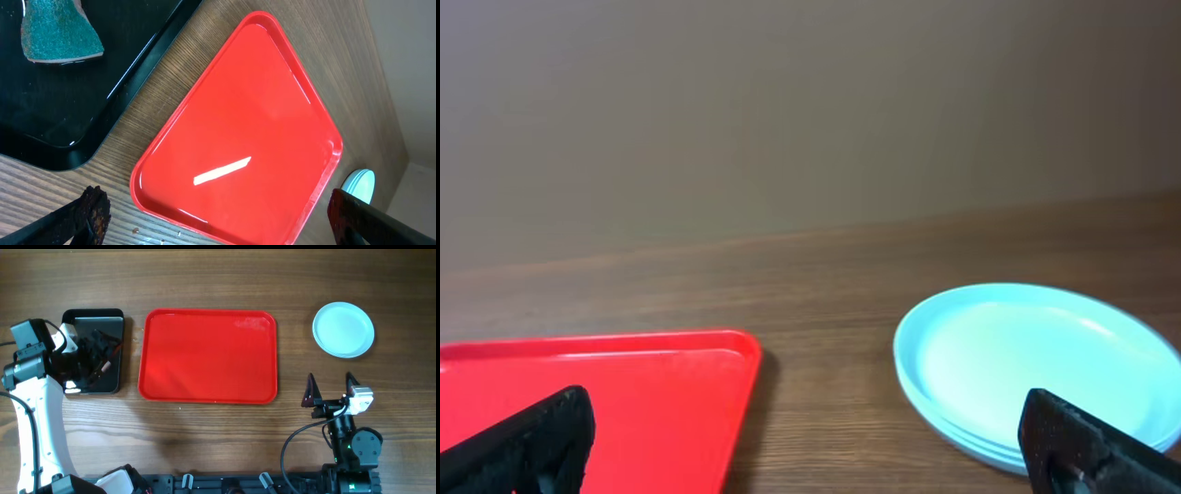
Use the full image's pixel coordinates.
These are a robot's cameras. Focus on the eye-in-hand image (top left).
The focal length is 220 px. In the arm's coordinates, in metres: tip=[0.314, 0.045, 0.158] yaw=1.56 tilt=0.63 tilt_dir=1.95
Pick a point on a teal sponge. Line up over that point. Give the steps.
Teal sponge: pixel (59, 31)
Spot straight below the gripper: (126, 122)
Error right in the picture: about -0.049 m
Error up in the picture: about 0.082 m
Picture right, in the arm's axes = (cos(yaw), sin(yaw)) = (cos(1.56), sin(1.56)) = (0.011, 1.000)
Picture up, in the arm's axes = (-sin(yaw), cos(yaw)) = (-1.000, 0.011)
Move = error right * picture right + error up * picture up = -0.049 * (0.011, 1.000) + 0.082 * (-1.000, 0.011) = (-0.083, -0.048) m
Goal = tip + move = (0.314, 0.045) + (-0.083, -0.048) = (0.231, -0.003) m
Length of the move = sqrt((-0.083)^2 + (-0.048)^2) = 0.096 m
Lined up to begin with (within 0.02 m)? 0.096 >= 0.02, so no
